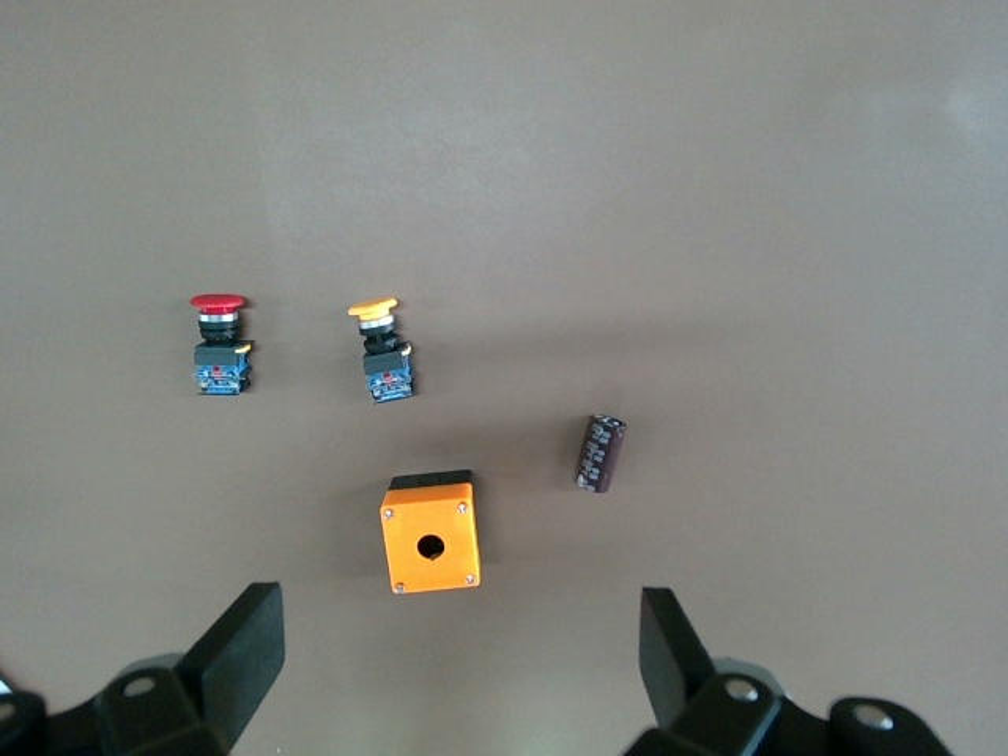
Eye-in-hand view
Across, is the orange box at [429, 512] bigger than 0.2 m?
no

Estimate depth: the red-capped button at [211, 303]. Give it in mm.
470 mm

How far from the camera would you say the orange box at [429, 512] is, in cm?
48.2 cm

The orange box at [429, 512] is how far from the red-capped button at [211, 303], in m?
0.235 m

